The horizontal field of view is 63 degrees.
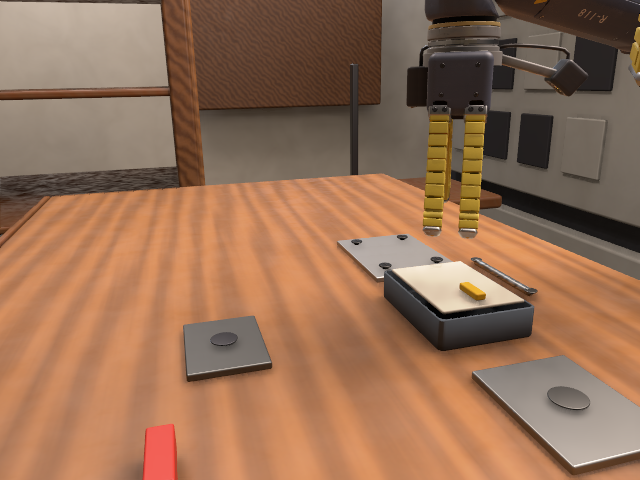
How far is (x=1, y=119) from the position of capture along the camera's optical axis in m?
4.060

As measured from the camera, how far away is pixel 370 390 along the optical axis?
0.462 metres

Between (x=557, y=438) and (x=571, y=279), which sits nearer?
(x=557, y=438)

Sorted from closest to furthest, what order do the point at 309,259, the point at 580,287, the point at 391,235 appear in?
the point at 580,287 → the point at 309,259 → the point at 391,235

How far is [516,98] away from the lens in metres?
3.538

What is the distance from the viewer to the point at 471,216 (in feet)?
1.447

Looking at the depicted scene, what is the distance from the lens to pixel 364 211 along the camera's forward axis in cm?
108.9

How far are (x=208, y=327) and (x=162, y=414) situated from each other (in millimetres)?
144

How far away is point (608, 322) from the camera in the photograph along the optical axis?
580mm

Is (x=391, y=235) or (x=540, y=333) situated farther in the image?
(x=391, y=235)

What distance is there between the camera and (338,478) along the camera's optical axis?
1.182ft

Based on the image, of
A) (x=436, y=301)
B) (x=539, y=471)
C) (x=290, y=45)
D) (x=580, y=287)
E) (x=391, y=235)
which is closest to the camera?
(x=539, y=471)

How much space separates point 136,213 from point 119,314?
529mm

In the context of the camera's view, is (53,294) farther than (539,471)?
Yes

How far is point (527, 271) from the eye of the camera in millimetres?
736

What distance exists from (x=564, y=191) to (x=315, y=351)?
3074 millimetres

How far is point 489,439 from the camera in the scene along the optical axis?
1.300 feet

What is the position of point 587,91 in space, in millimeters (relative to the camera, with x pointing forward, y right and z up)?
(2934, 1504, 835)

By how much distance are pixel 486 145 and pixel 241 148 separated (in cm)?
207.1

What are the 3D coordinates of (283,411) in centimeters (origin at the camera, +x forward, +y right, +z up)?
(43.5, -3.0, -14.3)

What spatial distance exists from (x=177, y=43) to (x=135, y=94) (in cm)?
20.2

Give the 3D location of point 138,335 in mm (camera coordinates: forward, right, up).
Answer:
(571, -199, -104)

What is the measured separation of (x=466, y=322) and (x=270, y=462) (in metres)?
0.245
